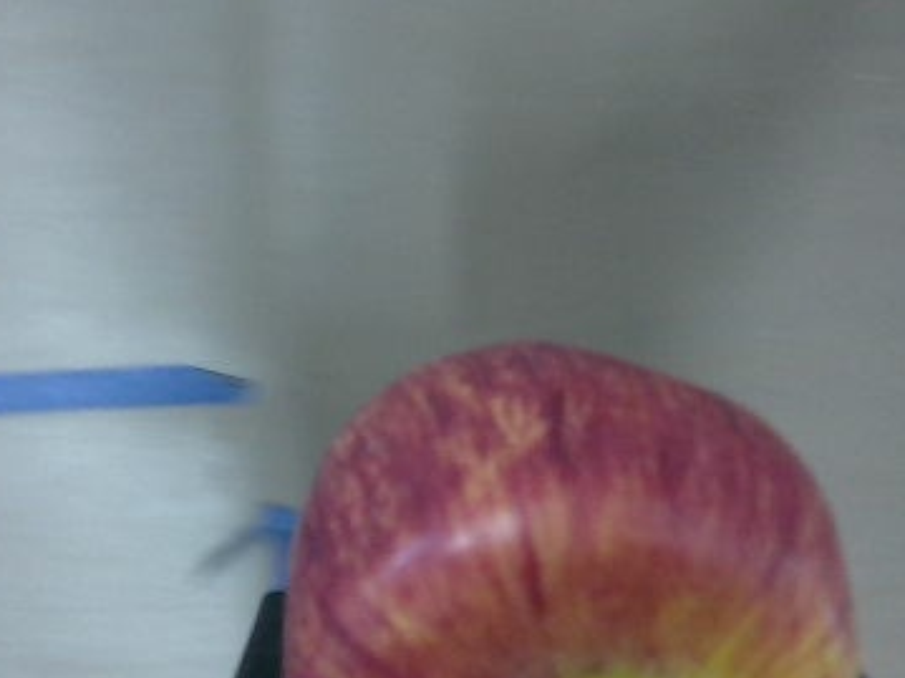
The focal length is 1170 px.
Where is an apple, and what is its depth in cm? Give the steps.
Position in the image: (570, 659)
Edge pixels: (288, 611), (850, 611)
Apparent span = 850 − 288 = 562 px
Actual span ≈ 5.9 cm
Depth = focal length × actual span ÷ apparent span = 1170 × 5.9 ÷ 562 = 12.3 cm
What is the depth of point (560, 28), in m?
0.245
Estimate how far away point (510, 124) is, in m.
0.250
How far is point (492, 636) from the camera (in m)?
0.114
